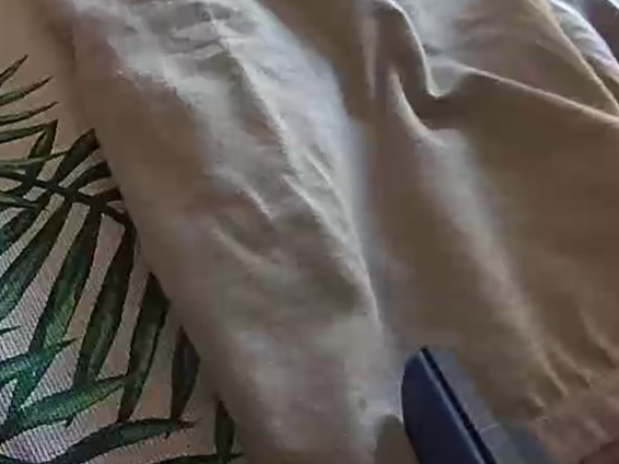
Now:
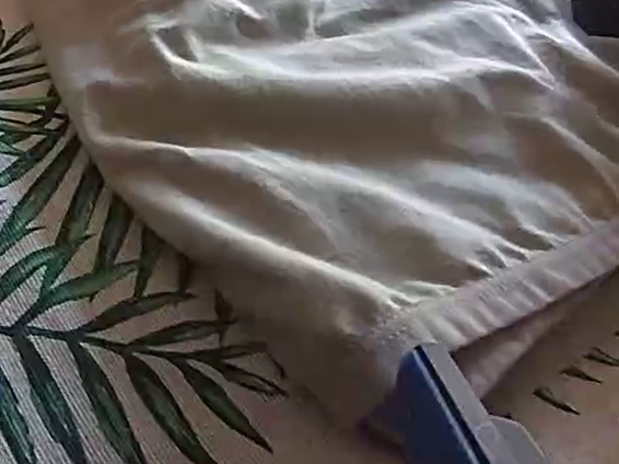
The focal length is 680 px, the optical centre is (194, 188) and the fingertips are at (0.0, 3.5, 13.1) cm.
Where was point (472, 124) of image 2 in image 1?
[539, 197]
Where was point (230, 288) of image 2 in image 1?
[242, 402]
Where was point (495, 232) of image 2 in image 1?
[560, 345]
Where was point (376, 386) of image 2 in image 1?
out of view
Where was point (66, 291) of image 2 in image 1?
[39, 412]
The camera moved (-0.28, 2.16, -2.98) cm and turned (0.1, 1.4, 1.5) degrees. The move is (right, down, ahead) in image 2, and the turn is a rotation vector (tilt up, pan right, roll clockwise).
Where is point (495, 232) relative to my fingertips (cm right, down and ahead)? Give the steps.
In image 1: (560, 345)
Lens distortion: too large to triangulate
Depth ≈ 15.3 cm
Right of the camera ≈ 7.3 cm
Down from the camera ≈ 1.1 cm
From the fingertips = (right, down, depth) - fingertips = (7.3, 1.1, 15.3) - (0.0, 3.5, 13.1) = (7.3, -2.4, 2.2) cm
Between the fingers? no
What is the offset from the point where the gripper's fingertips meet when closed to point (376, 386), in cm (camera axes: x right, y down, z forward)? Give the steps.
In image 1: out of view, so can't triangulate
Depth ≈ 12.7 cm
Right of the camera ≈ 3.6 cm
Down from the camera ≈ 3.9 cm
From the fingertips = (right, down, depth) - fingertips = (3.6, 3.9, 12.7) - (0.0, 3.5, 13.1) = (3.6, 0.4, -0.4) cm
Between the fingers? maybe
